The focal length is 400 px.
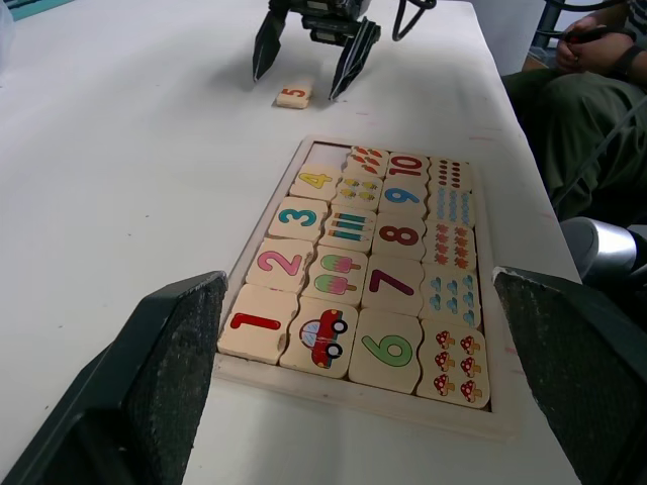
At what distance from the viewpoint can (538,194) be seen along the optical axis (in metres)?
0.27

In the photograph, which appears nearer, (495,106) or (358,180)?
(358,180)

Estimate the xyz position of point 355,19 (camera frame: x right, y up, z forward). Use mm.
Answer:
(28, 204, 364)

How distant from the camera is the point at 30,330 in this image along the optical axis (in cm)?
17.0

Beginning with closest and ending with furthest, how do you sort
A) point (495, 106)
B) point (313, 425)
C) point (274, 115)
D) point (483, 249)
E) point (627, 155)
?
1. point (313, 425)
2. point (483, 249)
3. point (274, 115)
4. point (495, 106)
5. point (627, 155)

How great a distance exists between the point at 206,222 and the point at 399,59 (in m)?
0.33

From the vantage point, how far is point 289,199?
24.5 cm

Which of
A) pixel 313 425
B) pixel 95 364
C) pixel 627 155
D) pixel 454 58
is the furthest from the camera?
pixel 627 155

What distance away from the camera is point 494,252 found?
0.727 feet

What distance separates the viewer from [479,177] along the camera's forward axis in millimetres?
276

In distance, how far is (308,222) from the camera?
0.23 m

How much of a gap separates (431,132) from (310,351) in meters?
0.23

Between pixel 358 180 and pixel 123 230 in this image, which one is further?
pixel 358 180

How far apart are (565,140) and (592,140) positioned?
0.05m

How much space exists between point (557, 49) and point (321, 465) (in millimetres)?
1056

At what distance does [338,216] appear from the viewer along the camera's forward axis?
0.768 ft

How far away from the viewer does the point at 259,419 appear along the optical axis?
0.15 m

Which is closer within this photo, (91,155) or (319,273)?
(319,273)

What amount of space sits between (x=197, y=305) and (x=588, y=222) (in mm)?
435

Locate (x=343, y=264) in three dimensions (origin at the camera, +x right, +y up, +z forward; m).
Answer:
(0.010, -0.012, 0.206)

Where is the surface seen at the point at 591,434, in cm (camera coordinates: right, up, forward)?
(4.5, -3.3, 6.7)

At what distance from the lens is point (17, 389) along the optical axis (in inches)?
5.94

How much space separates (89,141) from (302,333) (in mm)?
228
